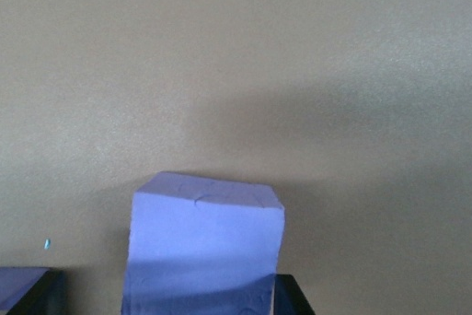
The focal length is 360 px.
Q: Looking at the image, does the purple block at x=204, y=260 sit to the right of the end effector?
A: yes
